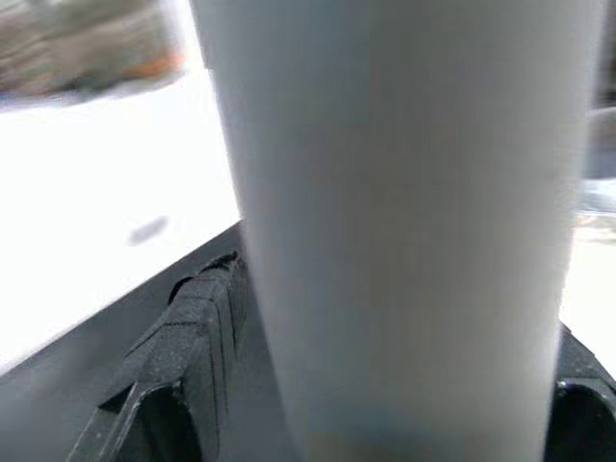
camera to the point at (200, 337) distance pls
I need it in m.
About 0.067 meters
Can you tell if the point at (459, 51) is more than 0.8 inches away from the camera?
Yes
